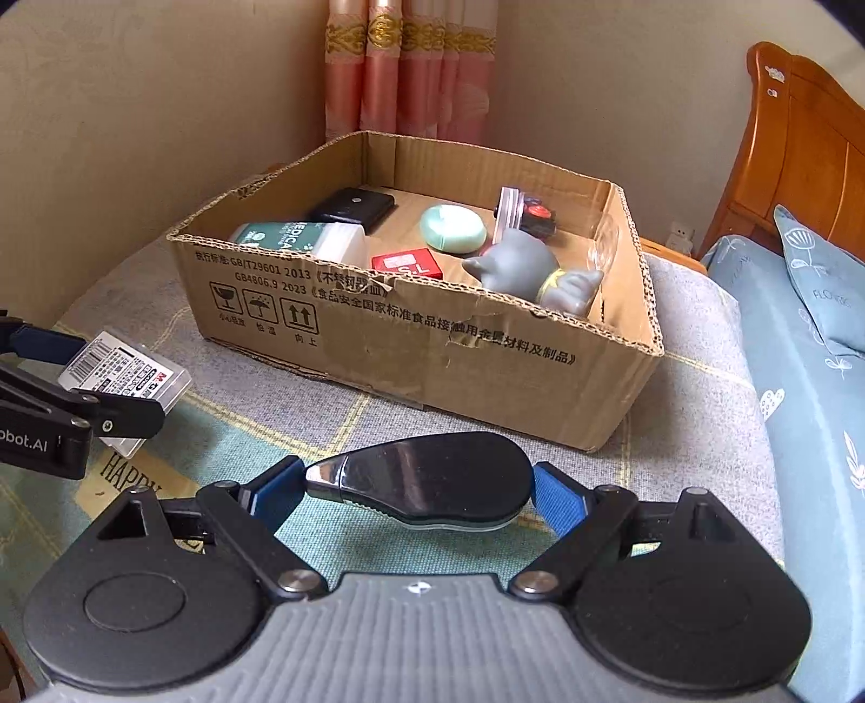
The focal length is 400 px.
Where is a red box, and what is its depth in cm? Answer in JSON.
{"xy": [407, 263], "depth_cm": 22.8}
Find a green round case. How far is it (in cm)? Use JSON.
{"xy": [453, 227], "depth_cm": 28.5}
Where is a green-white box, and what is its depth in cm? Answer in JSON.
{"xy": [302, 238], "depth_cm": 21.7}
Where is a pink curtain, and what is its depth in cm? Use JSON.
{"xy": [411, 70], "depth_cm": 49.9}
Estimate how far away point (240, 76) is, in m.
0.367
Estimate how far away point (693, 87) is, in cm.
70.5
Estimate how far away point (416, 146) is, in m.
0.344
